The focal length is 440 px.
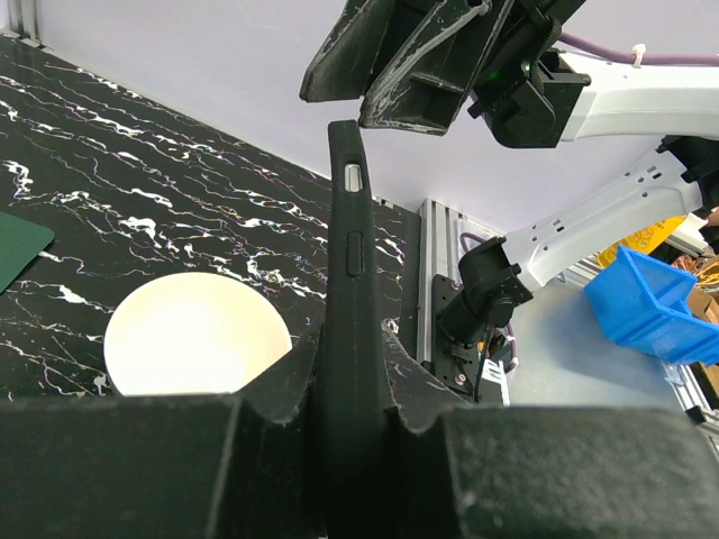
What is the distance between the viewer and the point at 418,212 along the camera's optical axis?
33.92 inches

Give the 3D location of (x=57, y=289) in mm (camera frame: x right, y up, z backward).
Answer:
(-299, -15, -427)

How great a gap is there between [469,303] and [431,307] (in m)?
0.08

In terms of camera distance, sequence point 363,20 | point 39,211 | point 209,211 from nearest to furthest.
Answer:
1. point 363,20
2. point 39,211
3. point 209,211

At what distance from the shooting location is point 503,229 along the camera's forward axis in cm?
88.3

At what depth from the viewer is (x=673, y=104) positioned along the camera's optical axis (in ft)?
1.18

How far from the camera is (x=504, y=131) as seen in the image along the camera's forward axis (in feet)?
1.11

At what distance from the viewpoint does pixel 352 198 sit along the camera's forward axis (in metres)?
0.12

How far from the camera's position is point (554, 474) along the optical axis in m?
0.03

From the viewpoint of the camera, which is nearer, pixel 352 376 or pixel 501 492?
pixel 501 492

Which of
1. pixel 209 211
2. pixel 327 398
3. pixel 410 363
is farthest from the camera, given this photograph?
pixel 209 211

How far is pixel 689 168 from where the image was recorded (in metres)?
0.42

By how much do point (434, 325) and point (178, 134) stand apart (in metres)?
0.48

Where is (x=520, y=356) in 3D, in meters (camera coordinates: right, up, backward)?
(0.241, -0.125, -0.659)

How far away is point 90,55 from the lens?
0.72 meters

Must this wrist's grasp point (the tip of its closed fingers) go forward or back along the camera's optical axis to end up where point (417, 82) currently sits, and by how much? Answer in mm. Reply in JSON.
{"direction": "forward", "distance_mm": 59}

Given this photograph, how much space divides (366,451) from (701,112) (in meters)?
0.44

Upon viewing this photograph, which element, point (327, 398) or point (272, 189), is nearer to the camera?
point (327, 398)

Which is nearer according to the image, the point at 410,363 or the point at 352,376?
the point at 352,376

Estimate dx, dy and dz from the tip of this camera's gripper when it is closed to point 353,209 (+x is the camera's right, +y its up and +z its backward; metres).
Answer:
(0.000, 0.037, 0.028)

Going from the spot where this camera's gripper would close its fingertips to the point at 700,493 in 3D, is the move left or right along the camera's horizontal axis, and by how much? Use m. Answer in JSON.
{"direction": "right", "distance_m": 0.026}

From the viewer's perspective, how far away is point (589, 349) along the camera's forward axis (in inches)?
29.34

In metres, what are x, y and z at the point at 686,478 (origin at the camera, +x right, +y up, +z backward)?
(0.023, -0.015, -0.031)

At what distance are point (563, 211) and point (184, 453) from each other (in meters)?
0.53

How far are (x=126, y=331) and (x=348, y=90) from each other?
282 millimetres

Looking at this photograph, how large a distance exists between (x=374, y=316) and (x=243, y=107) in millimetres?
750

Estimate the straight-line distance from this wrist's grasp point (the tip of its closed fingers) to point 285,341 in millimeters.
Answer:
274
